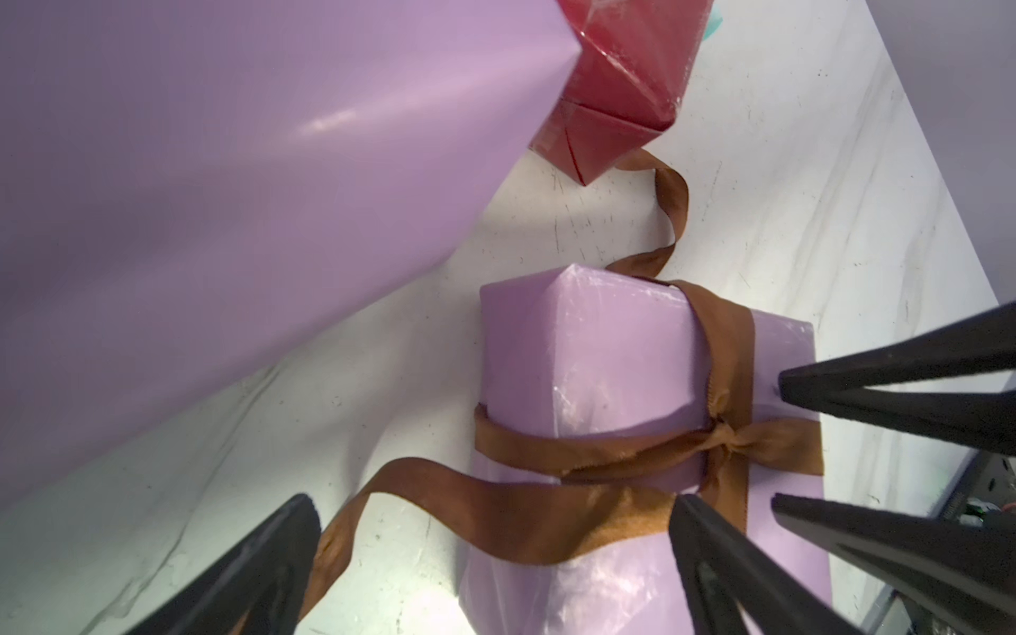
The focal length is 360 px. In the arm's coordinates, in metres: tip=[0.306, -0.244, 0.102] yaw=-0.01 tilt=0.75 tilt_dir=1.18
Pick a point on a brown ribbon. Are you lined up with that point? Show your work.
Brown ribbon: at (527, 523)
Where the gripper would land if lowered vertically: (473, 490)
Error right in the picture ~ 0.012 m
Error up in the picture ~ -0.007 m
Picture right, in the arm's axes = (cos(yaw), sin(yaw)) = (cos(-0.01), sin(-0.01)) = (1.000, -0.010)
Picture up, in the arm's axes = (-sin(yaw), cos(yaw)) = (0.010, 1.000)
Move = error right * picture right + error up * picture up = 0.012 * (1.000, -0.010) + (-0.007) * (0.010, 1.000) = (0.012, -0.007) m
Target = tip + move = (0.306, -0.244) + (0.012, -0.007) = (0.318, -0.251) m
Length of the move = sqrt(0.012**2 + (-0.007)**2) = 0.014 m
Lined up (within 0.02 m)? 0.014 < 0.02, so yes
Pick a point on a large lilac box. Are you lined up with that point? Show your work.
Large lilac box: at (594, 349)
Where the gripper would land if lowered vertically: (473, 490)
Error right in the picture ~ 0.034 m
Error up in the picture ~ 0.042 m
Picture right, in the arm's axes = (cos(yaw), sin(yaw)) = (cos(-0.01), sin(-0.01)) = (1.000, -0.010)
Picture up, in the arm's axes = (-sin(yaw), cos(yaw)) = (0.010, 1.000)
Move = error right * picture right + error up * picture up = 0.034 * (1.000, -0.010) + 0.042 * (0.010, 1.000) = (0.034, 0.042) m
Target = tip + move = (0.306, -0.244) + (0.034, 0.042) = (0.340, -0.202) m
Length of the move = sqrt(0.034**2 + 0.042**2) = 0.054 m
Lined up (within 0.02 m)? 0.054 >= 0.02, so no
